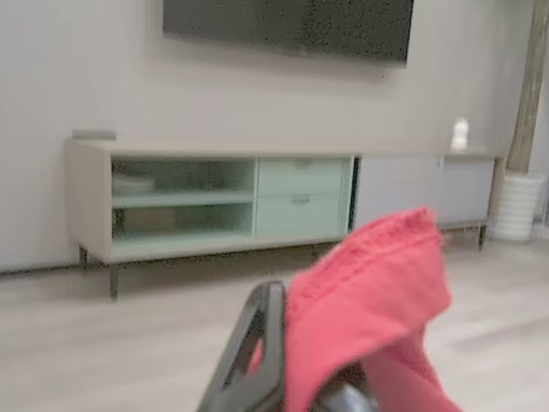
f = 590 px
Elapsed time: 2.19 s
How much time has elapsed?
2.19 s

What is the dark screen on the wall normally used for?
It is normally used for watching shows and videos.

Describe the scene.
A gripper holds a pink cloth in the foreground, above a pale floor. Behind it, a long low cabinet with open shelves and drawers stands against a plain light wall. A dark screen hangs above the cabinet, and a white ribbed pot stands on the right.

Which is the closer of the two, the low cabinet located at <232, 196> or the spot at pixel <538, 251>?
low cabinet located at <232, 196>

